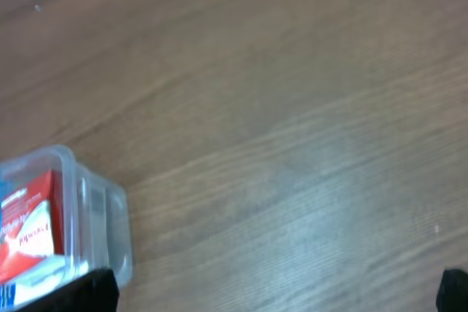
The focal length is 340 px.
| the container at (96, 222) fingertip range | 26.6 cm. |
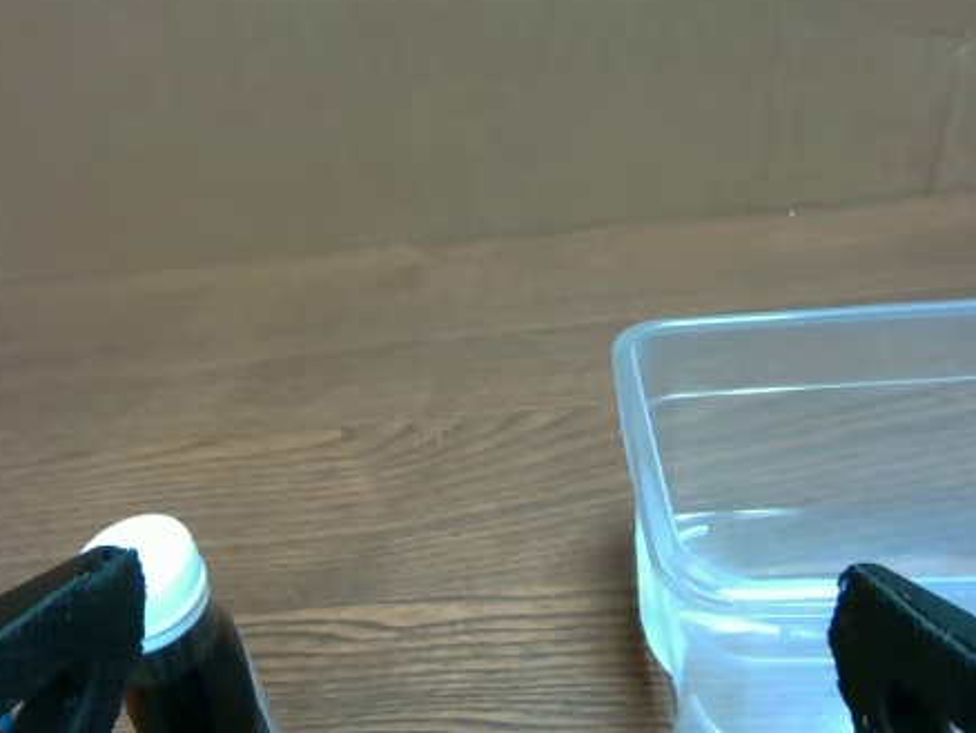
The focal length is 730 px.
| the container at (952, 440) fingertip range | 28.1 cm. |
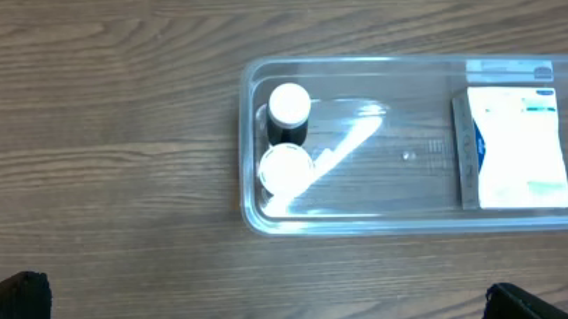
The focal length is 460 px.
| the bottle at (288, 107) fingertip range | 23.0 cm. |
